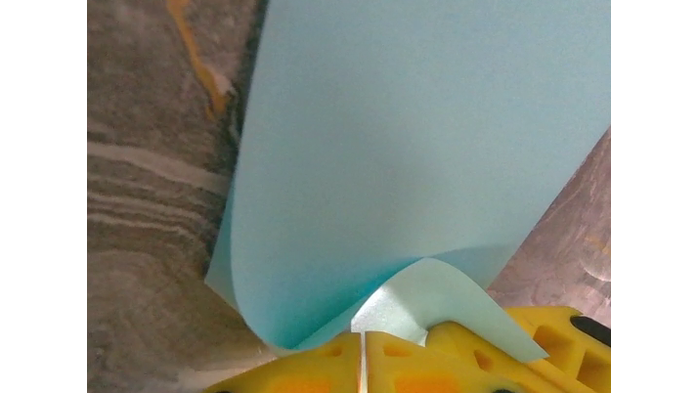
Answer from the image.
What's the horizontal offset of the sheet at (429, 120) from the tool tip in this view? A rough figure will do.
Right 1 cm

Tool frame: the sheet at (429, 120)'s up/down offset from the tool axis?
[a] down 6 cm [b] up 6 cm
[b] up 6 cm

